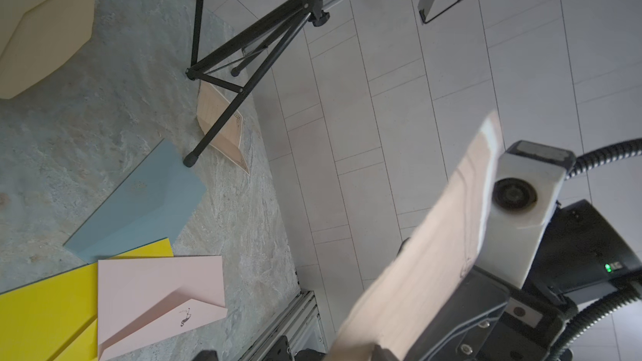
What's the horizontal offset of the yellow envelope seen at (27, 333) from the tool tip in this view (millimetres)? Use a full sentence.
The left-right offset of the yellow envelope seen at (27, 333) with respect to the end effector is 267 millimetres left.
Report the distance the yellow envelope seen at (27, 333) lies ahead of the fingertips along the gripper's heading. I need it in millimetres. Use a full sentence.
The along-axis distance from the fingertips to the yellow envelope seen at (27, 333) works out to 113 millimetres.
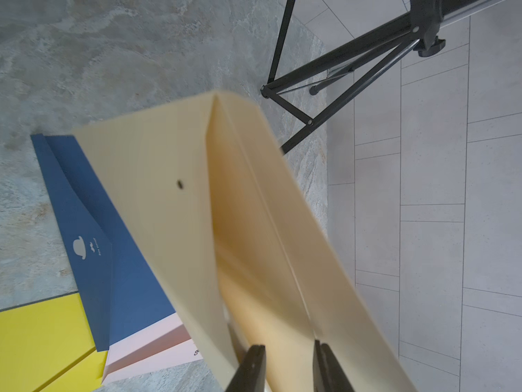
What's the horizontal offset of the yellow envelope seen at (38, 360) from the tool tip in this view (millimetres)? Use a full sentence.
The left-right offset of the yellow envelope seen at (38, 360) with respect to the end effector is 251 millimetres left.
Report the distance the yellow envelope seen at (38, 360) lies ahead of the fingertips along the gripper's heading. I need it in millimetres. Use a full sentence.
The along-axis distance from the fingertips to the yellow envelope seen at (38, 360) works out to 85 millimetres.
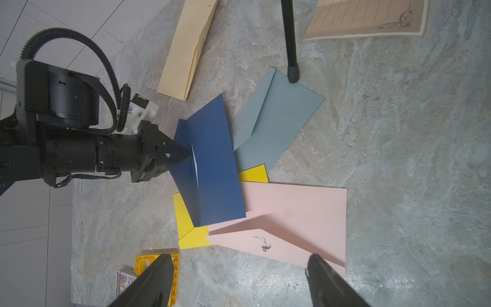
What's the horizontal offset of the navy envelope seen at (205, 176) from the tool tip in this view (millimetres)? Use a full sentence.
The left-right offset of the navy envelope seen at (205, 176) with respect to the end effector is 68 millimetres left.
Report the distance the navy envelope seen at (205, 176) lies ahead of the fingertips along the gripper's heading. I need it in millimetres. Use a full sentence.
The along-axis distance from the fingertips to the navy envelope seen at (205, 176) works out to 236 millimetres.
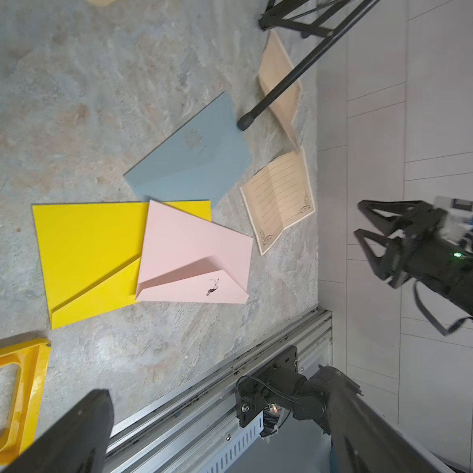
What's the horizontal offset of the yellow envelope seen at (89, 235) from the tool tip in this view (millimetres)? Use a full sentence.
The left-right offset of the yellow envelope seen at (89, 235) with respect to the end effector is 136 millimetres left.
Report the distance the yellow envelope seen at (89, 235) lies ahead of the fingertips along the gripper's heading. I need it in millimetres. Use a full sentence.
The along-axis distance from the fingertips to the yellow envelope seen at (89, 235) works out to 185 millimetres.
